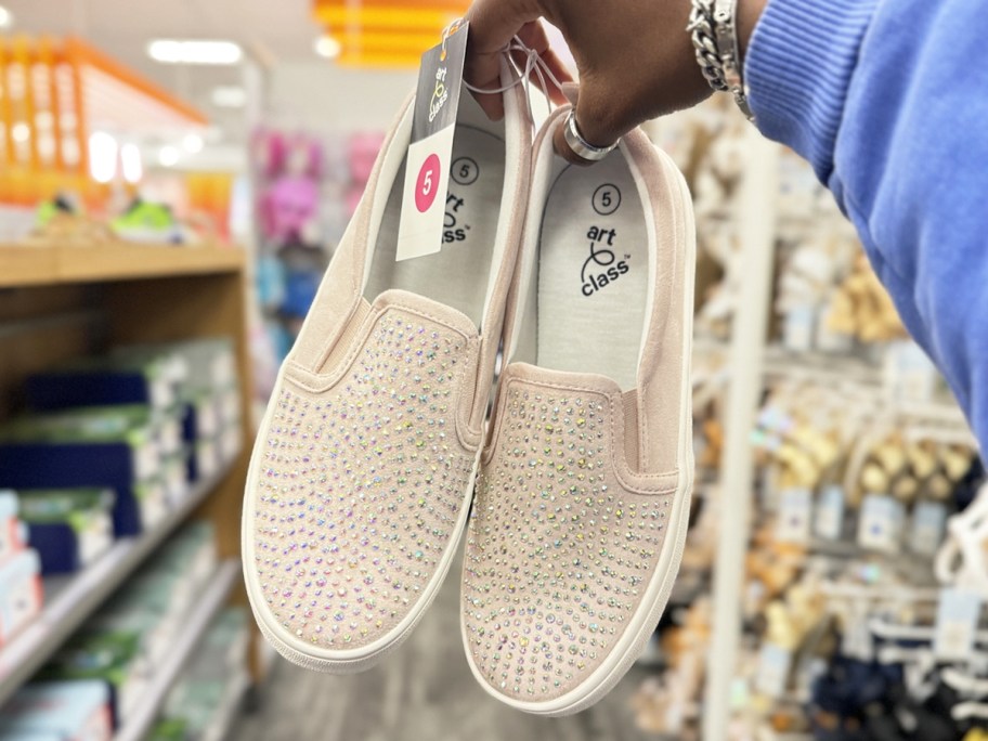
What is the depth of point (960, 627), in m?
1.520
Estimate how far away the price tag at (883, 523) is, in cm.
162.4
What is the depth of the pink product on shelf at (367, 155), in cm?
330.9
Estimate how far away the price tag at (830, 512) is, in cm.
169.0
